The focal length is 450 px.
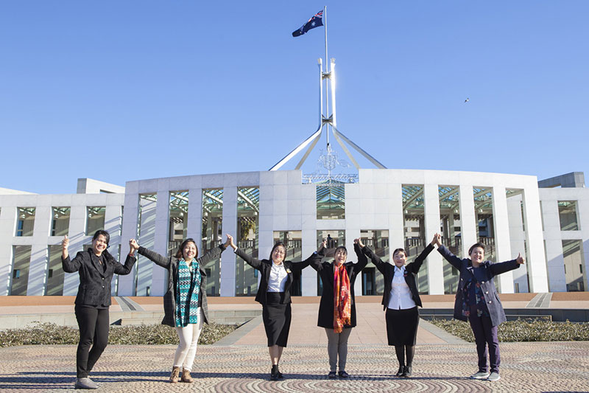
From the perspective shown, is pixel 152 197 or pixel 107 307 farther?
pixel 152 197

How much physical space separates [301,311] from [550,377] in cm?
1266

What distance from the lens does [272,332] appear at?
207 inches

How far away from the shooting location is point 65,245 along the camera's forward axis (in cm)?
492

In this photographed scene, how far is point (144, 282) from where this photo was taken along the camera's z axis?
31.1 m

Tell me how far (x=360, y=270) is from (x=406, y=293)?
654mm

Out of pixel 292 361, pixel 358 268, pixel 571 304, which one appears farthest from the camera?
pixel 571 304

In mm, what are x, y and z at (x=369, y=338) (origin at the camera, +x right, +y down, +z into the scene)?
(1616, 3027, 9719)

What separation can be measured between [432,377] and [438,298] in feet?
63.6

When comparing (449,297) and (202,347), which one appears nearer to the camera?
(202,347)

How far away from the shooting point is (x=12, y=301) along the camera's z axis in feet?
77.0

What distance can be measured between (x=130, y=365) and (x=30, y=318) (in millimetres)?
7655

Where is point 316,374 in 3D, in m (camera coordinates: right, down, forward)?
(0.27, 2.19, 5.61)

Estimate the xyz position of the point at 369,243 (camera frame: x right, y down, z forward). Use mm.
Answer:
(5855, 3656, 35219)

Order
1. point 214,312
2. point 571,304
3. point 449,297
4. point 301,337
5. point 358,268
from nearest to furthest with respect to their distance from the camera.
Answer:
point 358,268, point 301,337, point 214,312, point 571,304, point 449,297

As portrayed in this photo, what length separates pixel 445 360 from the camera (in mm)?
6586

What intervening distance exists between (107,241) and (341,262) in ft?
9.15

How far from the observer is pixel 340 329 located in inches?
208

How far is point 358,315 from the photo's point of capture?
15164 millimetres

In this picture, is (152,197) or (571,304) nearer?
(571,304)

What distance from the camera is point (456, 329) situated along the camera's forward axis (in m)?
10.9

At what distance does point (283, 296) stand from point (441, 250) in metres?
2.10

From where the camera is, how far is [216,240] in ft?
130
